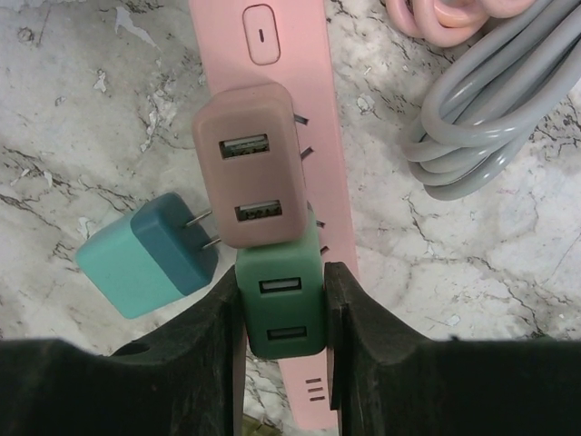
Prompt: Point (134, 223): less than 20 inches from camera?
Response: yes

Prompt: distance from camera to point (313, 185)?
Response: 5.9 inches, roughly.

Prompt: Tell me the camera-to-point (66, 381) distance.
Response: Roughly 1.3 inches from the viewpoint.

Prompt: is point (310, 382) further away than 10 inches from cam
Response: no

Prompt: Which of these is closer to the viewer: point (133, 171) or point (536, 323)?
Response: point (133, 171)

